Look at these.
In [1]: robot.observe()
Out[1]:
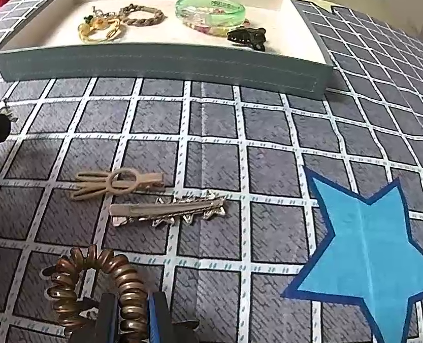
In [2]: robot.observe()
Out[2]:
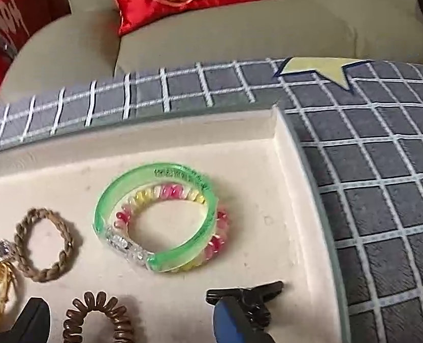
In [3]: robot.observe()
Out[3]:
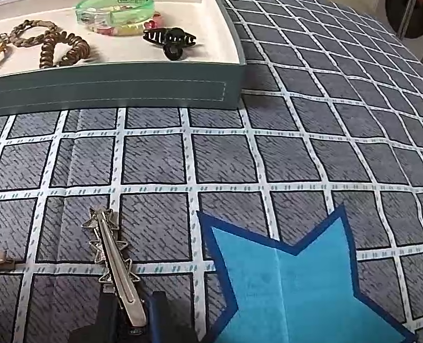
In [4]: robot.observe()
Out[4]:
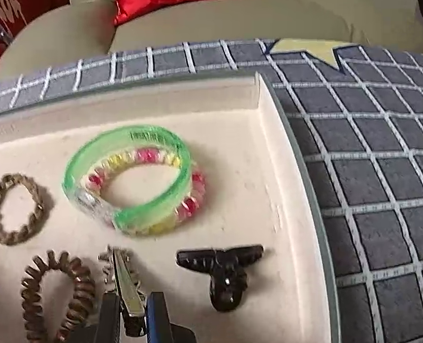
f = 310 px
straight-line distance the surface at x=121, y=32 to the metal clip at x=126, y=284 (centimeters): 62.2
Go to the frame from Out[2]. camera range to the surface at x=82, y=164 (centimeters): 24.1
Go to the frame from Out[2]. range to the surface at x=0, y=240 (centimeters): 19.2
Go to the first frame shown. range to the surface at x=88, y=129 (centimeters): 20.5
